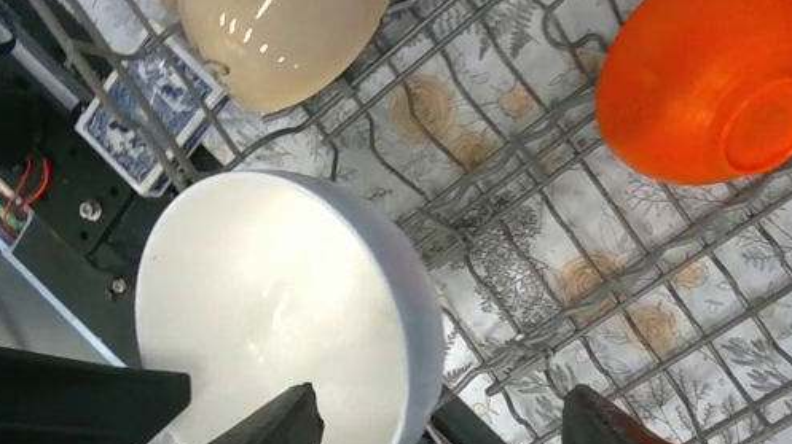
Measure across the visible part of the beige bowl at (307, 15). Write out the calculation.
True span ≈ 9.7 cm
Opposite edges: (182, 15), (381, 15)
Span in the image = 381 - 182 = 199 px
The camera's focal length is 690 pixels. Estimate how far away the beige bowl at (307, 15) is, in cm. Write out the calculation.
Depth = focal length * true span / span in the image = 690 * 9.7 / 199 = 33.6 cm
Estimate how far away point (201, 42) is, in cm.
34.1
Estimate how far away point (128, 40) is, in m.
0.441
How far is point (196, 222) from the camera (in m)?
0.238
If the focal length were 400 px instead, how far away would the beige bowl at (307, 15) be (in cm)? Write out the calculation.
Depth = focal length * true span / span in the image = 400 * 9.7 / 199 = 19.5 cm
